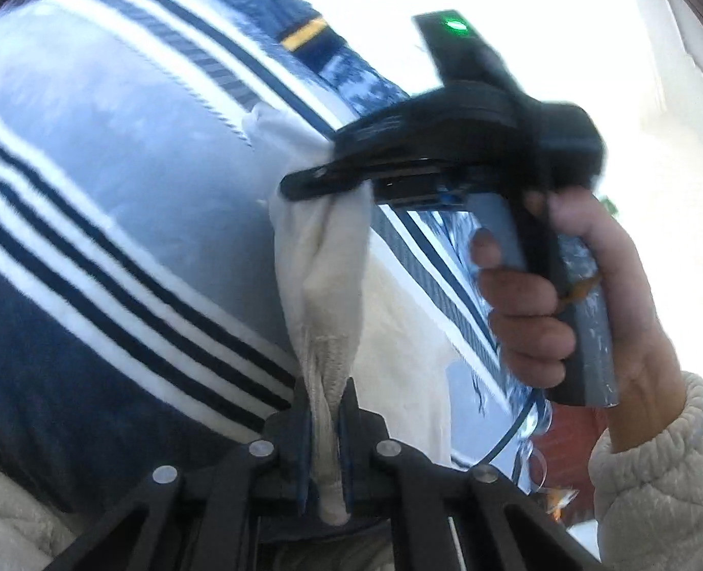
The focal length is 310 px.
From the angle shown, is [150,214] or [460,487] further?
[150,214]

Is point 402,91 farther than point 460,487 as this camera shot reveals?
Yes

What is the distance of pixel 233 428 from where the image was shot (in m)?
0.190

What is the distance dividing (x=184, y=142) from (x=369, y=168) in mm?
242

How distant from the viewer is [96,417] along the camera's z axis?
12.0 cm

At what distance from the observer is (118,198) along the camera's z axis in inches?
7.26

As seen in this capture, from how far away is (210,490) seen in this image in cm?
6.1

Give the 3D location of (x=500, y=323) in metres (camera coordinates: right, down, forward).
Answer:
(0.078, 0.019, 0.150)

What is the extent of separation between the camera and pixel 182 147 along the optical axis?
0.262m

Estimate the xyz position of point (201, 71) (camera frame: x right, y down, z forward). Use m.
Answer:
(-0.213, -0.325, 0.349)

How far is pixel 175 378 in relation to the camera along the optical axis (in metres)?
0.173

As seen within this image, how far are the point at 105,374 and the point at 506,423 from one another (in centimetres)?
104.3

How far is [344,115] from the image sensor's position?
80.6 centimetres

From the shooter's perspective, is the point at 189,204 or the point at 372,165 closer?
the point at 372,165

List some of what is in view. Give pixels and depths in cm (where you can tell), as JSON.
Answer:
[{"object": "blue striped woven blanket", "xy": [90, 177], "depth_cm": 16.6}, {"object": "small cream knitted cloth", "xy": [324, 264]}]

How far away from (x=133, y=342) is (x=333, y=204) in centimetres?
14.6

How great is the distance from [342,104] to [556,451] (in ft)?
5.421

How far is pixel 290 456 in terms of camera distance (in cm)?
7.9
